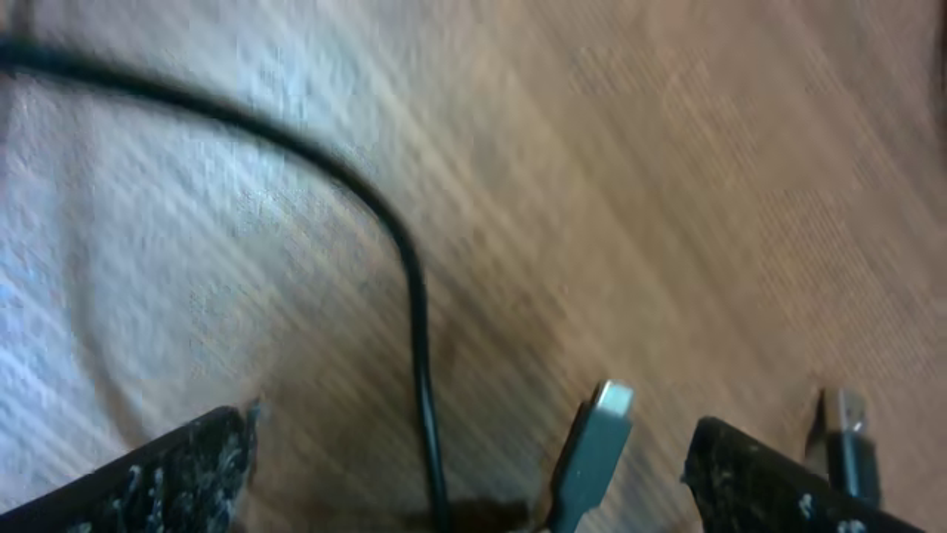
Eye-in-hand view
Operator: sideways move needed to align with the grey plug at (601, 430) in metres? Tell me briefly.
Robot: That's 0.033 metres right.
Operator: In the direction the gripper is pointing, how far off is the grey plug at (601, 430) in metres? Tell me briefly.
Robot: That'd be 0.020 metres.
